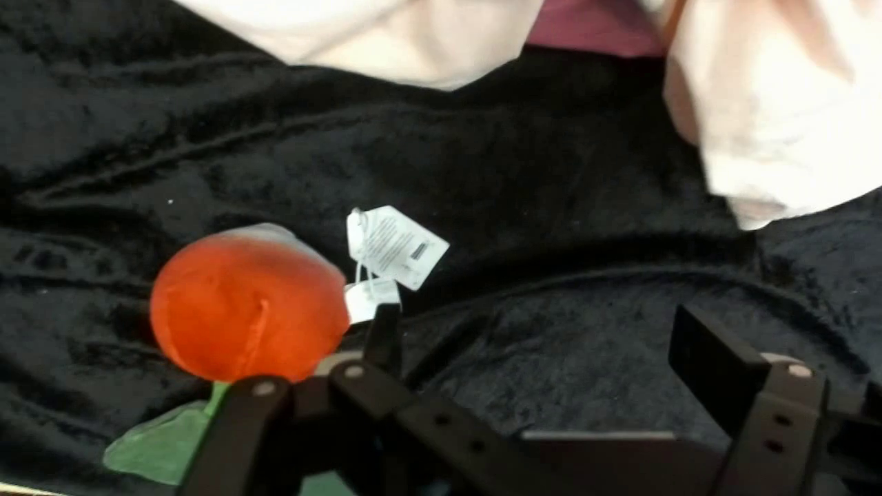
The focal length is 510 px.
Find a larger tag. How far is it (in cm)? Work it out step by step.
Pixel: (396, 246)
Endpoints: (347, 217), (431, 270)
Size in pixels = √((431 - 347)² + (270 - 217)²) = 99 px
Physical size ≈ 5.4 cm
Depth = focal length · physical size / size in pixels = 510 · 5.4 / 99 = 27.8 cm
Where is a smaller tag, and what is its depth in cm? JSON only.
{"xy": [362, 298], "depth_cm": 25.6}
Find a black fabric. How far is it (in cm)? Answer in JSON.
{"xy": [179, 140], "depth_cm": 23.9}
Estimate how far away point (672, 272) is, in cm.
30.4
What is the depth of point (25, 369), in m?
0.27
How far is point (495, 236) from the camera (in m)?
0.28
